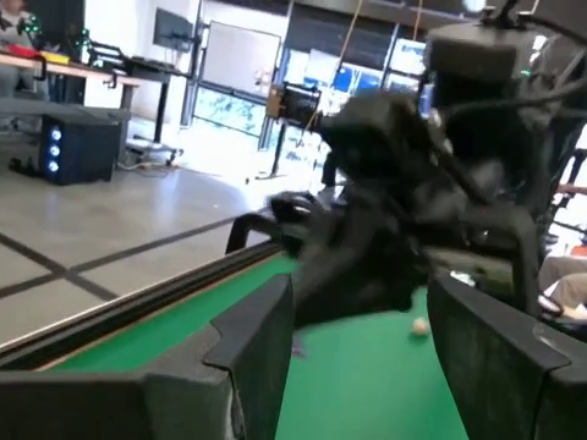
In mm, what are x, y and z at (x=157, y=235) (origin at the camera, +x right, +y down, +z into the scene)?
(-808, 92, 2430)

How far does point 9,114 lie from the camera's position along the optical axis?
2607 millimetres

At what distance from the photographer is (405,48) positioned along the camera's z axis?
13.088ft

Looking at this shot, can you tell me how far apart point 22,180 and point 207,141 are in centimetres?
187.6

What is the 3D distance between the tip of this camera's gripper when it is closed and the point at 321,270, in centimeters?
10.6

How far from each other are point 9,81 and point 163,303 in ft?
9.661

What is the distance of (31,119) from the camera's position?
276.8 centimetres

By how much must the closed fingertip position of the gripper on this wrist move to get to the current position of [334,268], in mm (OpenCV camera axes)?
(4, 6, 105)

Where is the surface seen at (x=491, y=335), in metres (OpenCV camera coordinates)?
(0.036, 0.021, 0.069)

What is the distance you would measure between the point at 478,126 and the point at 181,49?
3.738 metres

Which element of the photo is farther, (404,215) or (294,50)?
(294,50)

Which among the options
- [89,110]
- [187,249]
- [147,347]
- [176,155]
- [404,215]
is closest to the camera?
[404,215]

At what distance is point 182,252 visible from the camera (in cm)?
229.8

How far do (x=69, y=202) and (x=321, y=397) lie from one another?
8.735ft

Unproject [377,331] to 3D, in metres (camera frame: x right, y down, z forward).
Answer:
(0.108, 0.144, 0.502)

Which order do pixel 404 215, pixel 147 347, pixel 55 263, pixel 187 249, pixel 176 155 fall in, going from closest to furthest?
pixel 404 215, pixel 147 347, pixel 55 263, pixel 187 249, pixel 176 155

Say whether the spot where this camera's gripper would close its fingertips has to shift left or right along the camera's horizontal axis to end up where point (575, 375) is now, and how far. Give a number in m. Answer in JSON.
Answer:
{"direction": "right", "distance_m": 0.021}

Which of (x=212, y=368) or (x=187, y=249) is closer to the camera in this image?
(x=212, y=368)

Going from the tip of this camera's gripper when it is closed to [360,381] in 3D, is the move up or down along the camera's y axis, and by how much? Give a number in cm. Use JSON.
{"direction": "down", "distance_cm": 14.6}

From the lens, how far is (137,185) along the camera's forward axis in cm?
322.3

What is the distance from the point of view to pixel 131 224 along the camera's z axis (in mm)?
2495

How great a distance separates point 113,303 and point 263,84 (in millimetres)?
4090

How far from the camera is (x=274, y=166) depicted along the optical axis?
416.7 centimetres

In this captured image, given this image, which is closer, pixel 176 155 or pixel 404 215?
pixel 404 215

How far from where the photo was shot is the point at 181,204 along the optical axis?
3039 mm

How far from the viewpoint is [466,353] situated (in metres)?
0.079

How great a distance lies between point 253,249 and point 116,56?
10.432 feet
